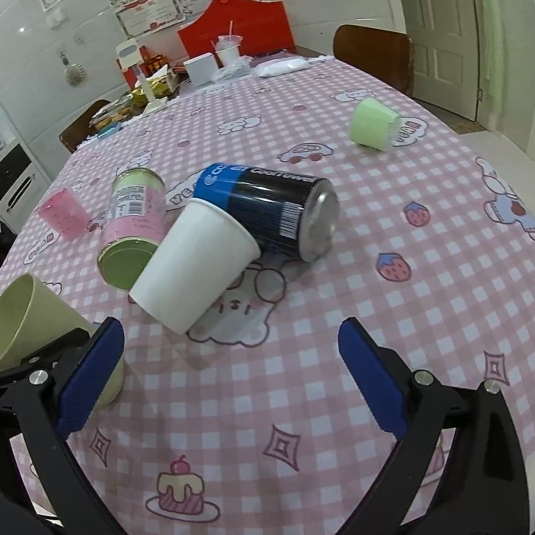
> Sweeping your eyes across the image from right to left, which do you reach first, the white paper cup at (207, 248) or the green cup at (377, 124)?
the green cup
> From the camera's view, which side of the green cup at (377, 124) should I push, left or right, to slide it toward the white paper cup at (207, 248)?
right
